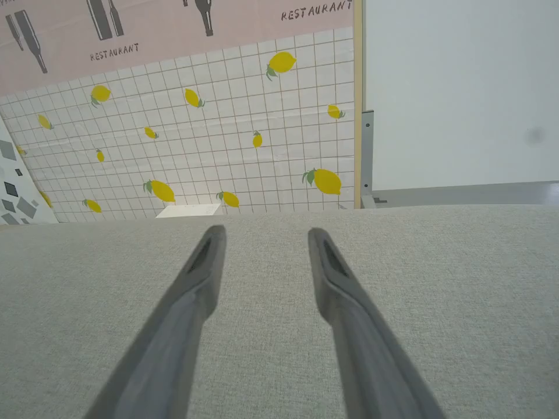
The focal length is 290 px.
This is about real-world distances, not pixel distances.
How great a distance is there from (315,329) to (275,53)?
73.3 cm

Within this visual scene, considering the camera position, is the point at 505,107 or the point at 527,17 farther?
the point at 505,107

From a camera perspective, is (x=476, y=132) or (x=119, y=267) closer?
(x=119, y=267)

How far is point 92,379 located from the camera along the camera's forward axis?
214mm

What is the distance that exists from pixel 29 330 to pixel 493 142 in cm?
120.3

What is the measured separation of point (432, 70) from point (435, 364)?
36.15 inches

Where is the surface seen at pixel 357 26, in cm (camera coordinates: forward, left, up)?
(71.3, -19.2, 44.9)

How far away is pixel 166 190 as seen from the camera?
1.016m

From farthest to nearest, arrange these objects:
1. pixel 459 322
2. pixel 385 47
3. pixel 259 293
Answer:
pixel 385 47 > pixel 259 293 > pixel 459 322

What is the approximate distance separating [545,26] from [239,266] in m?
1.057

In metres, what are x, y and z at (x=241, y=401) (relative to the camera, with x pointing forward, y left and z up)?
(0.192, 0.025, -0.130)

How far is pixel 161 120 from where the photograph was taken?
889 mm

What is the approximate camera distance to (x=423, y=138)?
975 millimetres

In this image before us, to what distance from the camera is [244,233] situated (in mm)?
387

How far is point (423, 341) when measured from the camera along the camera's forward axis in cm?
22.0

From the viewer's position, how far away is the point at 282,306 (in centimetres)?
26.2

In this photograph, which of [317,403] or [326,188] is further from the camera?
[326,188]

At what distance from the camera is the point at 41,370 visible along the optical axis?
223 mm

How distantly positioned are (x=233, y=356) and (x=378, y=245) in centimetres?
19.7

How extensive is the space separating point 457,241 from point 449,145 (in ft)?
2.559

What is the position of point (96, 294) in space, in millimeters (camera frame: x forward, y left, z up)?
(301, 201, -94)

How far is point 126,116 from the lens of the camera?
2.947ft

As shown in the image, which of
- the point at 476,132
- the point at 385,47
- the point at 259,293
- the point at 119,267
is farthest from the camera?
the point at 476,132
